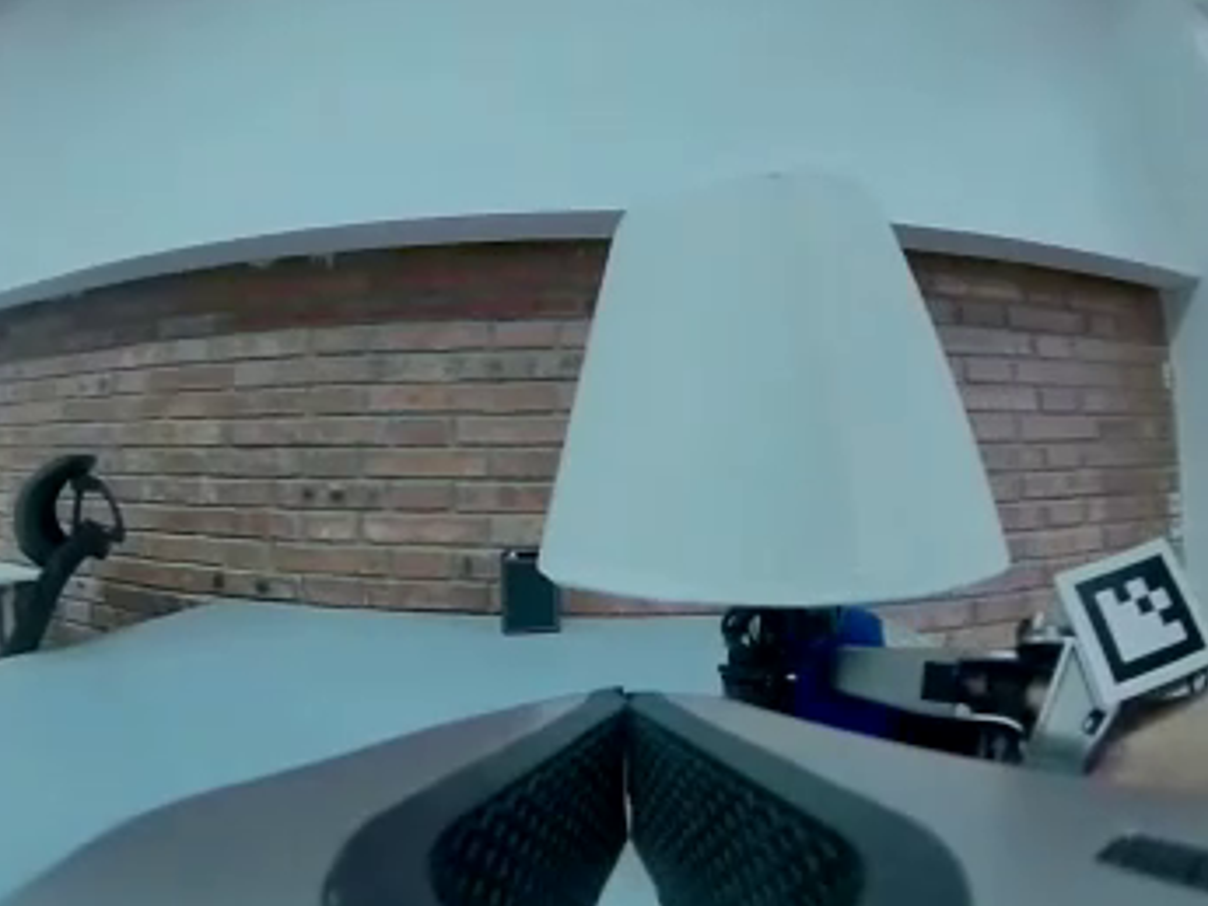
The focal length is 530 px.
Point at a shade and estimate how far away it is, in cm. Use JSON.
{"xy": [772, 439], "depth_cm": 17.9}
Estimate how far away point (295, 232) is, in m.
0.854
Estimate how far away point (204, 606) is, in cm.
82.0
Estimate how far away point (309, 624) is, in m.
0.788
